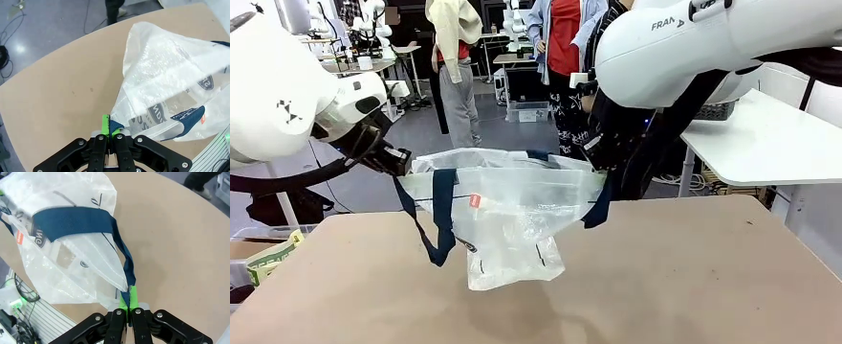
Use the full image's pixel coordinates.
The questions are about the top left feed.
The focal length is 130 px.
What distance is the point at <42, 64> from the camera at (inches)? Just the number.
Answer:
15.8
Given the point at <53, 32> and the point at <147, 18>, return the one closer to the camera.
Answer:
point at <147, 18>
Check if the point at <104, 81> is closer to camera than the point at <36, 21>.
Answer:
Yes
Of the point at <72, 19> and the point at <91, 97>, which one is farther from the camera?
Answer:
point at <72, 19>
